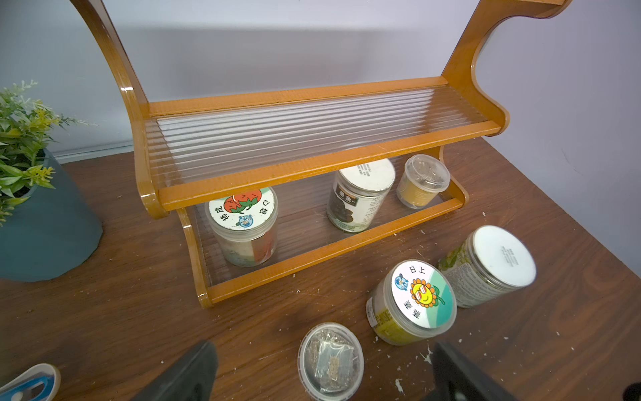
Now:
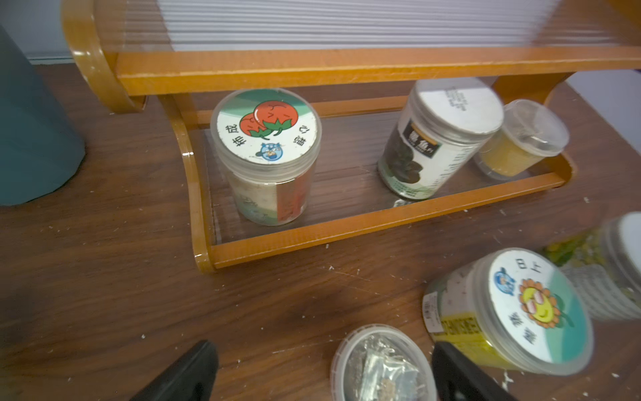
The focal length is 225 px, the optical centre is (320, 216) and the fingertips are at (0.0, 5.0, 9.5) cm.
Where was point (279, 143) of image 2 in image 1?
[250, 215]
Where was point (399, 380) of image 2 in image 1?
[341, 356]
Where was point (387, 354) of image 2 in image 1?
[333, 340]
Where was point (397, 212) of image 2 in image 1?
[342, 243]
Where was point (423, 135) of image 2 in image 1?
[346, 193]
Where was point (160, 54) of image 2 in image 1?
[180, 186]
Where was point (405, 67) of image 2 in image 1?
[317, 169]
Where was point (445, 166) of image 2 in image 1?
[366, 209]
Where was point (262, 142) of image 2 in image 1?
[239, 215]
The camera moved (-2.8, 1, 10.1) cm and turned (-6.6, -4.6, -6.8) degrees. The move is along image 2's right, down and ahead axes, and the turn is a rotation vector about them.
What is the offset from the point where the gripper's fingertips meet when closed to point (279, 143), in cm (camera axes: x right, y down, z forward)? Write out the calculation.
In image 1: (250, 215)
Lens distortion: small, but non-square pixels can throw off triangulation
Depth ≈ 16.8 cm
Right of the camera ≈ -3.1 cm
Down from the camera ≈ -5.1 cm
Offset = (right, down, depth) − fingertips = (-3.1, -5.1, 16.8) − (0.0, 5.0, 9.5) = (-3.1, -10.1, 7.3) cm
Between the fingers? no
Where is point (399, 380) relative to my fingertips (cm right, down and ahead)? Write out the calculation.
In image 1: (341, 356)
Lens distortion: small
With the camera's turn undone = (341, 356) rotated by (6.6, 4.6, 6.8) degrees = (343, 326)
Parallax in x = 343 − 399 = -56 px
Pixels from centre = 343 − 320 = 23 px
Depth = (focal length × move right − pixels from centre × move ahead) / parallax = (225 × (-2.8) − 23 × 10.1) / (-56) = (-630 − 232.3) / (-56) = -862.3 / (-56) = 15.4 cm
Right of the camera ≈ 5.4 cm
Down from the camera ≈ 10.5 cm
Offset = (right, down, depth) − fingertips = (5.4, 10.5, 15.4) − (0.0, 5.0, 9.5) = (5.4, 5.5, 5.9) cm
Between the fingers? no
